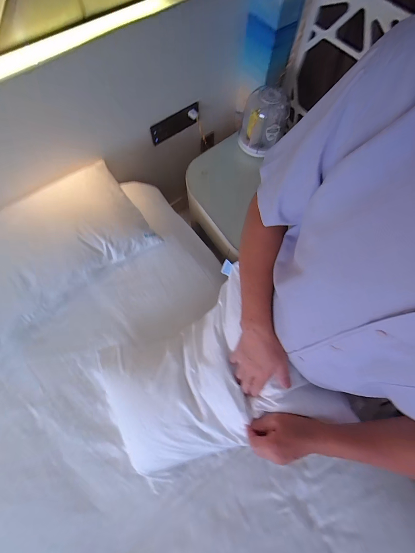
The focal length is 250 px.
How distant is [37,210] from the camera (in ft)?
2.88

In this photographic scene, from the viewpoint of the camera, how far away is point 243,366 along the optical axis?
0.51 m

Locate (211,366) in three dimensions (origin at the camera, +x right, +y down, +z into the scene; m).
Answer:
(0.010, 0.207, 0.563)

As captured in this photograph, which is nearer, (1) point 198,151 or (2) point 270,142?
(2) point 270,142

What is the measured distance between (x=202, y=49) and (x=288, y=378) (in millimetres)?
1243

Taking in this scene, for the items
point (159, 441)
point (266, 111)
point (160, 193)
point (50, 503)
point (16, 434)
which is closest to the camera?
point (159, 441)

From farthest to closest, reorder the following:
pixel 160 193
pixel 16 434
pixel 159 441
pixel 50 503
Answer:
pixel 160 193, pixel 16 434, pixel 50 503, pixel 159 441

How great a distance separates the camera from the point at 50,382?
83.2 cm

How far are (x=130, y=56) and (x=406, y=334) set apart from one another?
109.1 cm

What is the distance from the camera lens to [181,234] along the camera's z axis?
1.01 meters

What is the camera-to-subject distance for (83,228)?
816 millimetres

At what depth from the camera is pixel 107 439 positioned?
31.06 inches

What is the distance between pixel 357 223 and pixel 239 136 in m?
1.06

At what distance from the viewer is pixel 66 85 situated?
801mm

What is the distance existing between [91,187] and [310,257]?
2.967 ft

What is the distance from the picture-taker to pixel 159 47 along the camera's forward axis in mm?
861

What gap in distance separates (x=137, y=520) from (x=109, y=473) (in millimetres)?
147

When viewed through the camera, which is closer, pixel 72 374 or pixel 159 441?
pixel 159 441

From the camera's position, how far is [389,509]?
0.74 metres

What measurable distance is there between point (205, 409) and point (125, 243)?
617mm

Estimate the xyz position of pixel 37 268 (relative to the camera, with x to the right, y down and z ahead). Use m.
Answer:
(-0.566, -0.026, 0.815)

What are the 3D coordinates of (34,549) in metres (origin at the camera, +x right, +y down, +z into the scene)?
(-0.491, 0.773, 0.695)

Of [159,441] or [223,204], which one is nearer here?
[159,441]
